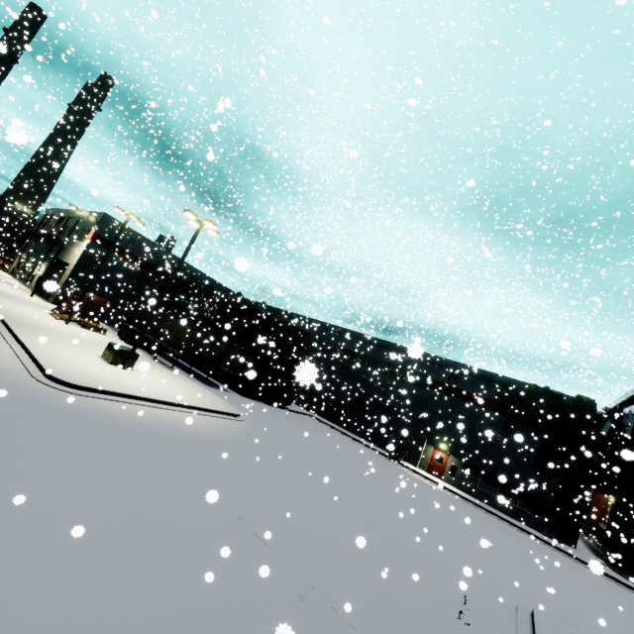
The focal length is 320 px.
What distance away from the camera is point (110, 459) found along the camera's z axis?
858 centimetres

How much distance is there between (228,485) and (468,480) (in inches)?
1011

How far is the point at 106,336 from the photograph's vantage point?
27188 millimetres

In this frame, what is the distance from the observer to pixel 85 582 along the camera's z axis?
4805mm

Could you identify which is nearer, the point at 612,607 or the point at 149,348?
the point at 612,607

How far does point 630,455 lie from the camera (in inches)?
218

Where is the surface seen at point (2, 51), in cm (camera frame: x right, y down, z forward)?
(-511, -432, 515)

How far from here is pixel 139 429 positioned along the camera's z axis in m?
11.4

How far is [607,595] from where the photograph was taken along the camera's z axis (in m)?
16.4

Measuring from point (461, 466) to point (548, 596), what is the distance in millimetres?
16417

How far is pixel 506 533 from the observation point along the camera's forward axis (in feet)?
67.1

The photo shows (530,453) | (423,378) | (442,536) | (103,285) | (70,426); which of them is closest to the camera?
(70,426)

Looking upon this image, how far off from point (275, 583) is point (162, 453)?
5703 millimetres

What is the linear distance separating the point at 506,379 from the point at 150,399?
28.9 meters

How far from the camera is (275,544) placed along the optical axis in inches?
315

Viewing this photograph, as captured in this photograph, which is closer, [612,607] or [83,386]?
[83,386]

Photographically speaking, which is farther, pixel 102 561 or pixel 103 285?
pixel 103 285

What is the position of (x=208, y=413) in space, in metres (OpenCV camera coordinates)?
(-5.94, 5.29, 17.36)

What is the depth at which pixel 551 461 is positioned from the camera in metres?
25.5

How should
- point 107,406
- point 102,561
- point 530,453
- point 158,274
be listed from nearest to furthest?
point 102,561
point 107,406
point 530,453
point 158,274

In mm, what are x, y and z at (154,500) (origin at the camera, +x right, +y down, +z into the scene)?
(-3898, 4395, 7582)

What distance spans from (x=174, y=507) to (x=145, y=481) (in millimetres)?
1199

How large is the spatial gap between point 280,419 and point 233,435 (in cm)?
1032
